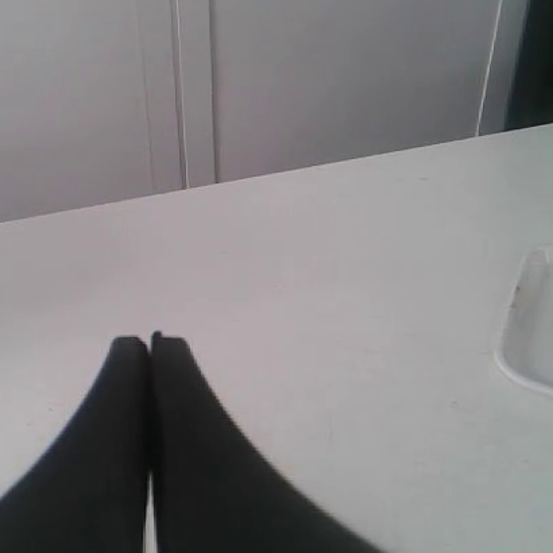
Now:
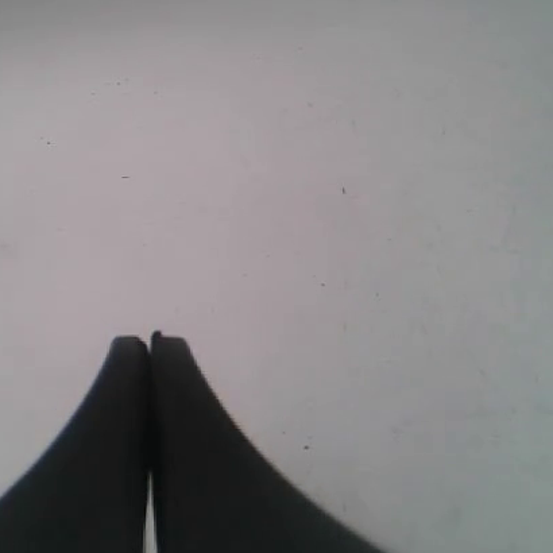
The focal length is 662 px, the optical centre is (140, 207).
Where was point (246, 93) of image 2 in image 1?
hidden
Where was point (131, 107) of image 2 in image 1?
hidden
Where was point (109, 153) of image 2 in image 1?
hidden
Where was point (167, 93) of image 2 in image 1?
hidden
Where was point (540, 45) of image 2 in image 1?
[403, 329]
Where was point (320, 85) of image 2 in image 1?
[230, 393]
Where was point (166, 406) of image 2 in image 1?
on the gripper
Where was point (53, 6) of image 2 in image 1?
out of view
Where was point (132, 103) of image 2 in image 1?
hidden
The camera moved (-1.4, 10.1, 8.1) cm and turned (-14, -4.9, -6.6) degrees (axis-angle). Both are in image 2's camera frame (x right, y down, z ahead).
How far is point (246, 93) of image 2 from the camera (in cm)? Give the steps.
In image 1: hidden, so can't triangulate
Depth ≈ 41.4 cm
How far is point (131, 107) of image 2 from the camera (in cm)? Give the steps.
In image 1: hidden, so can't triangulate
Depth ≈ 40.6 cm
